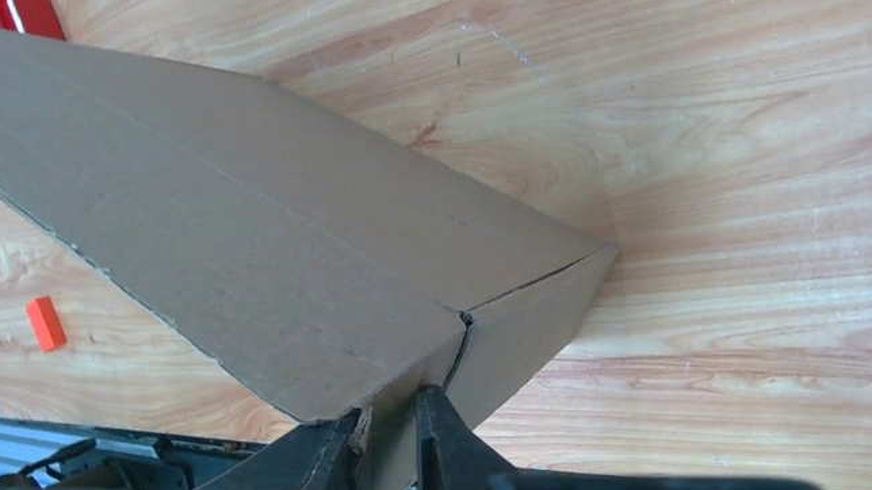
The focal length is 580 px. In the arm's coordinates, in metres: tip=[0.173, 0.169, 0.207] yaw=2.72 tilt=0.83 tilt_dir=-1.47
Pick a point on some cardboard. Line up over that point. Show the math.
Cardboard: at (366, 279)
Going straight down, the gripper lands at: (579, 294)
Offset right in the image ≈ -0.013 m
Offset up in the image ≈ 0.027 m
Image right, in the arm's axes = (cos(yaw), sin(yaw)) = (cos(2.72), sin(2.72)) = (-0.912, 0.409)
Image up, in the arm's axes = (-sin(yaw), cos(yaw)) = (-0.409, -0.912)
Move = offset right * image right + offset up * image up = -0.013 * (-0.912, 0.409) + 0.027 * (-0.409, -0.912) = (0.001, -0.030) m
Target = tip + move = (0.173, 0.169) + (0.001, -0.030) = (0.174, 0.139) m
Distance to move = sqrt(0.001^2 + (-0.030)^2) = 0.030 m
Lined up to begin with (within 0.02 m)? 0.030 >= 0.02, so no
